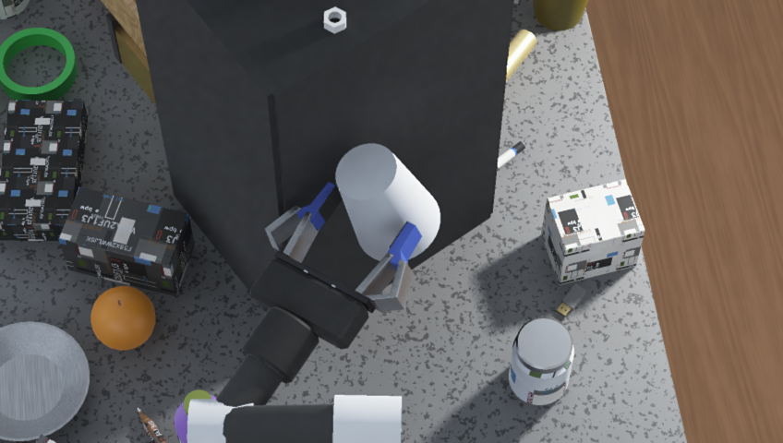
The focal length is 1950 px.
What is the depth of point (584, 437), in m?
2.124
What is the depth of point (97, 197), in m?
2.177
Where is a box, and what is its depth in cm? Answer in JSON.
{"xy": [41, 167], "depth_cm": 224.0}
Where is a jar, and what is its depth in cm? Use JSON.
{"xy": [541, 361], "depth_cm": 206.0}
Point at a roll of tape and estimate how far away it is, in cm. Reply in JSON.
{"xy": [34, 40], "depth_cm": 235.5}
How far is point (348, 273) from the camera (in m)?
2.115
